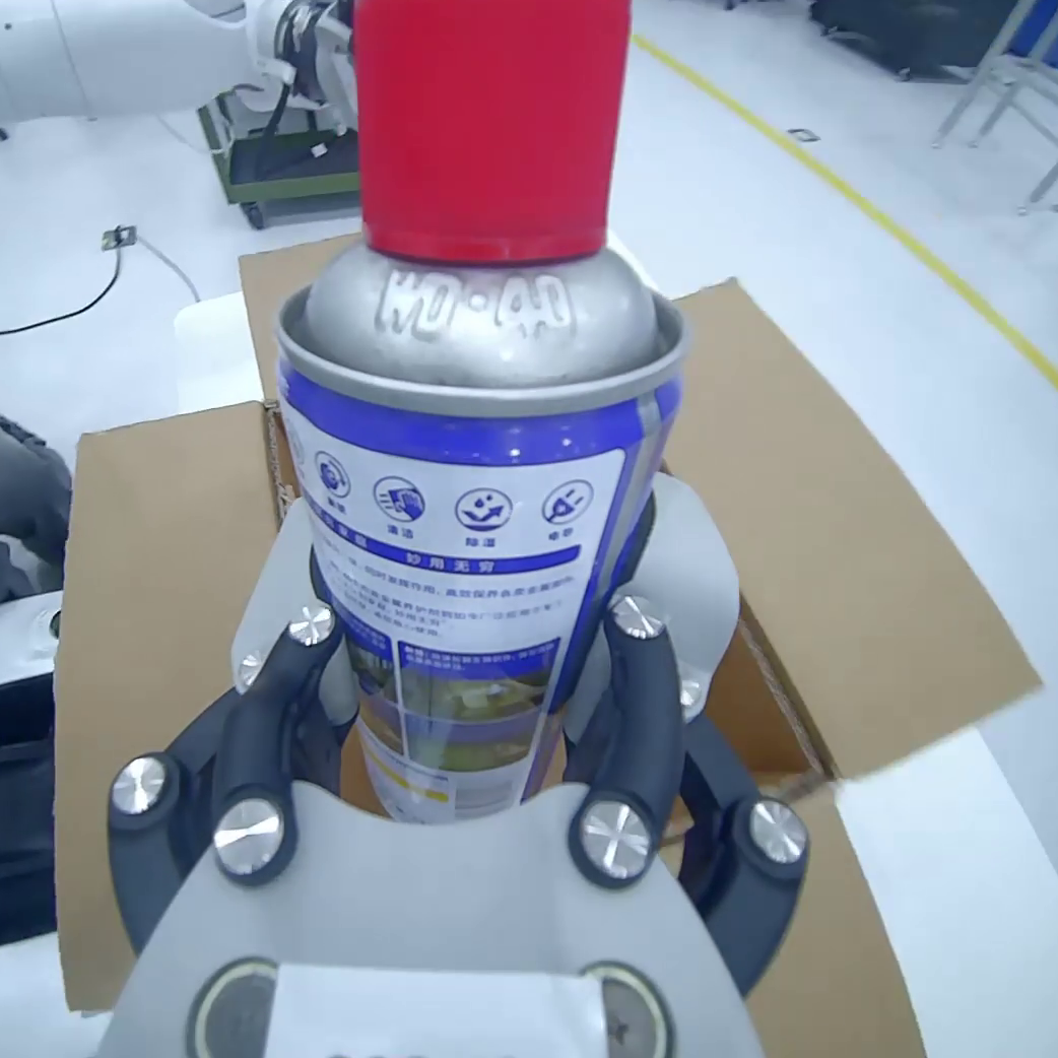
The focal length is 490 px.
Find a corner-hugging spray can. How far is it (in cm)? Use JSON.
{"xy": [477, 378], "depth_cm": 5.7}
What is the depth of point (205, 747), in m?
0.08
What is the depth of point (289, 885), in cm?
5.3
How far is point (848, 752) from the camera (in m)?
0.22
